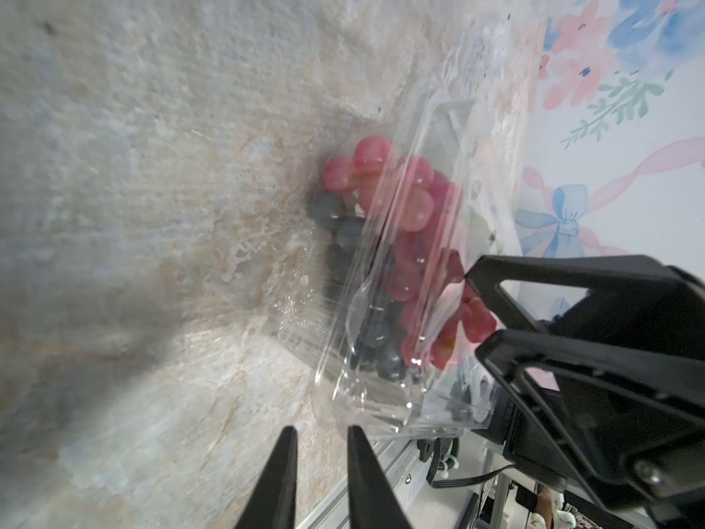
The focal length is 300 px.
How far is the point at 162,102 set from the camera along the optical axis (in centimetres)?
9.1

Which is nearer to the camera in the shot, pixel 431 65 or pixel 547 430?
pixel 547 430

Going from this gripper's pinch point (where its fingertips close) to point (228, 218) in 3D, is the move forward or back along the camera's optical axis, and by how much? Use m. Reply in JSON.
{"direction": "forward", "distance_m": 0.021}

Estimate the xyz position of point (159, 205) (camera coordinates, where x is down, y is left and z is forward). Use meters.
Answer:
(-0.019, 0.065, 0.094)

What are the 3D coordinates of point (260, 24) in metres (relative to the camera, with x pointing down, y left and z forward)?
(-0.088, 0.037, 0.115)

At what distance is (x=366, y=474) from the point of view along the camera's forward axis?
0.071 m

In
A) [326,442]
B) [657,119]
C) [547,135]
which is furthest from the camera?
[547,135]

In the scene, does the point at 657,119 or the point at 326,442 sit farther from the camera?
the point at 657,119

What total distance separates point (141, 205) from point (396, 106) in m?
0.166

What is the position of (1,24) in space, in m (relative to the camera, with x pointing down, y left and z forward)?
(-0.053, 0.082, 0.062)

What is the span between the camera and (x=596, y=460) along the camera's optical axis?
11.3 centimetres

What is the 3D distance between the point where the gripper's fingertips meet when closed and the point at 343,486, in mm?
164

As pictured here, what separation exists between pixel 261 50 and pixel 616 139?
616mm

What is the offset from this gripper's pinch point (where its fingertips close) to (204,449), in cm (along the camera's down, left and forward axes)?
(2.3, 5.5, 2.7)

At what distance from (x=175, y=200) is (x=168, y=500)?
0.111 meters

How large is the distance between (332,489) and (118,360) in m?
0.180

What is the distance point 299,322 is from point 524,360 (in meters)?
0.100

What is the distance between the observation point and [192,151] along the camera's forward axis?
0.100 meters

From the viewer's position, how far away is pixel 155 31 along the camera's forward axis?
87 mm

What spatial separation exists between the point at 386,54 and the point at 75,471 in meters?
0.231

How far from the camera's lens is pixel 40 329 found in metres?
0.074

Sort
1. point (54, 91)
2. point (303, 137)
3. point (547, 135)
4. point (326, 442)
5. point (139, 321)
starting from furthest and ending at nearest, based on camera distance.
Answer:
point (547, 135), point (326, 442), point (303, 137), point (139, 321), point (54, 91)

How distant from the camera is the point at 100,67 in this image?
7.7cm

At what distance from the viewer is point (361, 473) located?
7.2 centimetres

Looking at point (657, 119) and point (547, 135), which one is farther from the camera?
point (547, 135)

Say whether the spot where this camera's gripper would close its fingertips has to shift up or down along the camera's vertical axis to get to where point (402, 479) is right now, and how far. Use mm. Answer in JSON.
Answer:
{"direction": "down", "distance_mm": 155}

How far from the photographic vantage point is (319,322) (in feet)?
0.558
